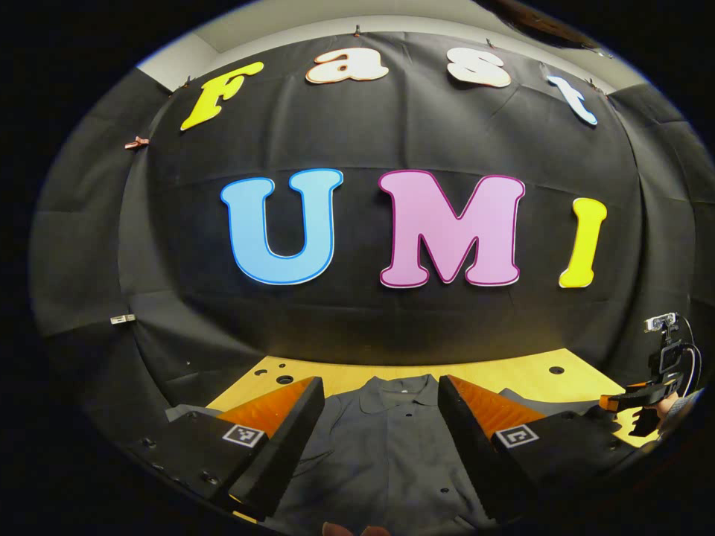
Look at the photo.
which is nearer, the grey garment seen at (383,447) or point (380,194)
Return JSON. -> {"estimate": "grey garment seen at (383,447)"}
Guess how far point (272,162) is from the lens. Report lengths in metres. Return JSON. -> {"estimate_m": 0.527}
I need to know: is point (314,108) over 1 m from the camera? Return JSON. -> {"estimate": false}
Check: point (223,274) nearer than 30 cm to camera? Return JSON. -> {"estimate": false}
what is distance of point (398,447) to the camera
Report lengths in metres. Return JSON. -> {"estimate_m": 0.344}
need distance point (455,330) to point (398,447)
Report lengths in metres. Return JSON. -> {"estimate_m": 0.382}
